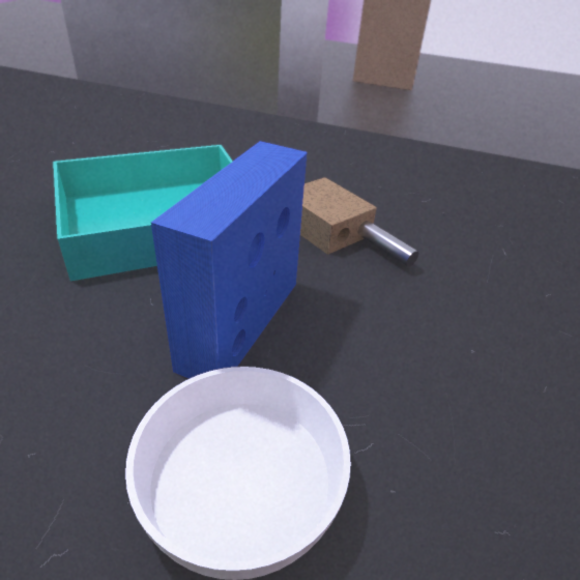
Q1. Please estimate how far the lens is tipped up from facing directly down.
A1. 51°

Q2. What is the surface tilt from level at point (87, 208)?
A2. 0°

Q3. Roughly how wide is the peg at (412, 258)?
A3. 17 mm

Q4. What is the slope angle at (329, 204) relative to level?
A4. 0°

